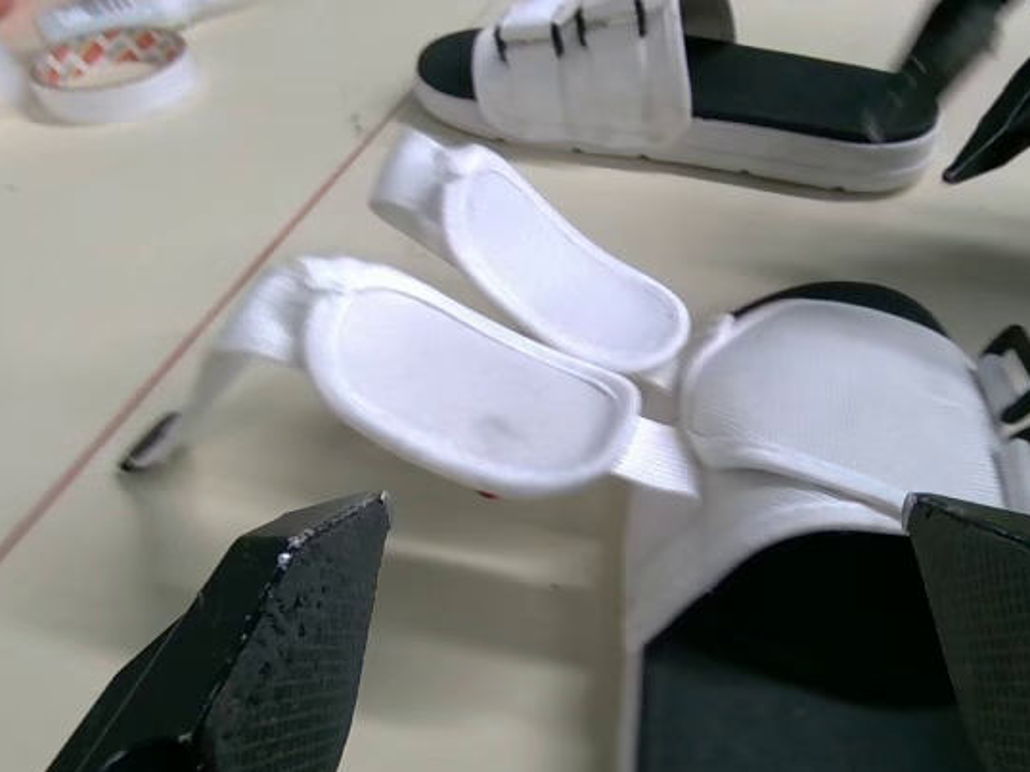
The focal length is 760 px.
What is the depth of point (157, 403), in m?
0.27
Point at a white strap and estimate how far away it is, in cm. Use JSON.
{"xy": [458, 200], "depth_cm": 19.8}
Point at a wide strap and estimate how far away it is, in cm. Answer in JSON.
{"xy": [569, 71], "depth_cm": 35.3}
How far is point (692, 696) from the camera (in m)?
0.17
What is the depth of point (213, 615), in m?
0.07
